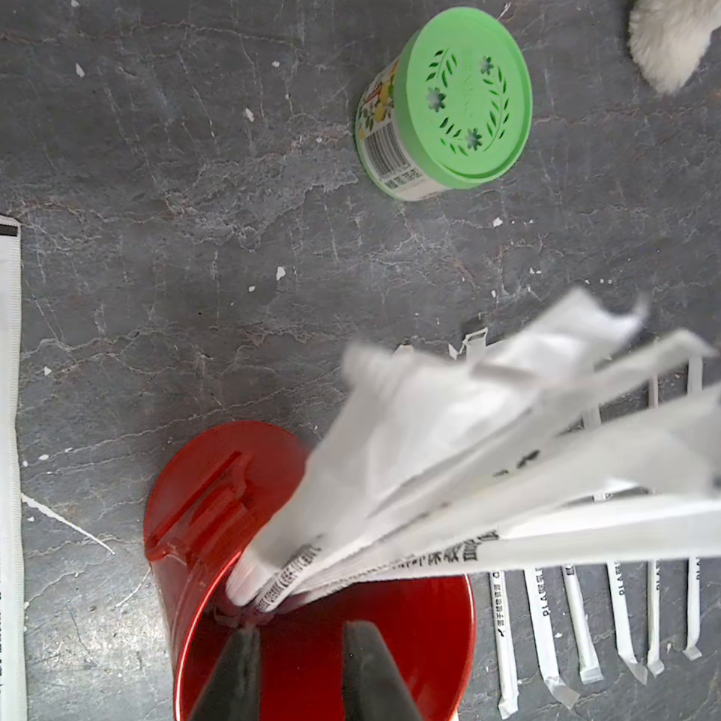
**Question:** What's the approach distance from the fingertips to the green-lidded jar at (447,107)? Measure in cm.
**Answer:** approx. 18.0 centimeters

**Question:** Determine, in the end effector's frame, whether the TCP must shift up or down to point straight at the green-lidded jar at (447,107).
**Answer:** up

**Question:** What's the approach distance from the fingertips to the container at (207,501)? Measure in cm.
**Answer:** approx. 6.3 centimeters

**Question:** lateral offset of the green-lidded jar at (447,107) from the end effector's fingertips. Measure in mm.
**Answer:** 62 millimeters to the right

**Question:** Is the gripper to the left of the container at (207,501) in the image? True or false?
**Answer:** false

